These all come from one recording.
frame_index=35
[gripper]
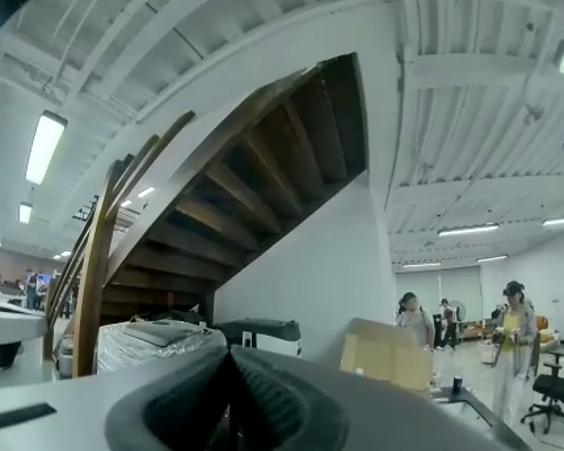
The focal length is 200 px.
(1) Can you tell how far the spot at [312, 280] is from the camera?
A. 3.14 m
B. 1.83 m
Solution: B
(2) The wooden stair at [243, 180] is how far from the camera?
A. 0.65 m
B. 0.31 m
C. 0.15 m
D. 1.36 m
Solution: D
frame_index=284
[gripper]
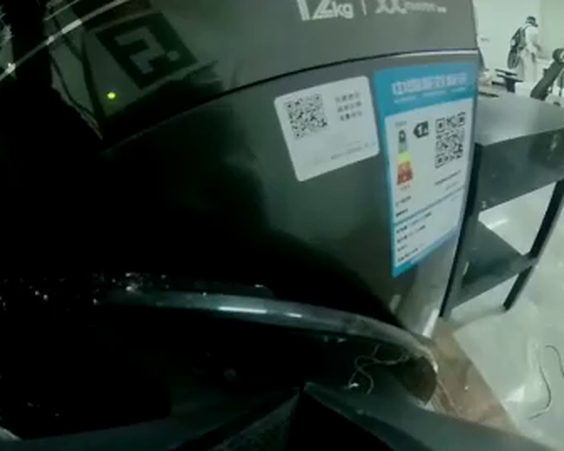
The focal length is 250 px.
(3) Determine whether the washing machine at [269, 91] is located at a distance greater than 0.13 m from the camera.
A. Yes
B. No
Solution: B
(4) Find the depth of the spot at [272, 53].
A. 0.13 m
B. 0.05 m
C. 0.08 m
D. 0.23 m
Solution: C
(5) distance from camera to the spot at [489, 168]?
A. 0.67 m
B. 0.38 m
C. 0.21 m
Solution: B
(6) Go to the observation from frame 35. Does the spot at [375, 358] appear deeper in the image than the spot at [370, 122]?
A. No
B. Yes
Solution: A
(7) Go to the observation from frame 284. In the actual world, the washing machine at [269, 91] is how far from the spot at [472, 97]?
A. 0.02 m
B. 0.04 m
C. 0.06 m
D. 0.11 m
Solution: D
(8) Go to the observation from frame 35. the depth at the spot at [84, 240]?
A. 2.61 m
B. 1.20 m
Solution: B
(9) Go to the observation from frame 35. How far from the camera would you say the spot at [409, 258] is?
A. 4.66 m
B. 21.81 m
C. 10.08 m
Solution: A
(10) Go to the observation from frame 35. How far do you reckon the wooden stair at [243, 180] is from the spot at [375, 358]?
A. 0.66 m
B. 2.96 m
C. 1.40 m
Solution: C
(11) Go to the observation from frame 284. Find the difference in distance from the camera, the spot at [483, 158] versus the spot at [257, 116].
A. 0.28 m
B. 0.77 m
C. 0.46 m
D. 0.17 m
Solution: A
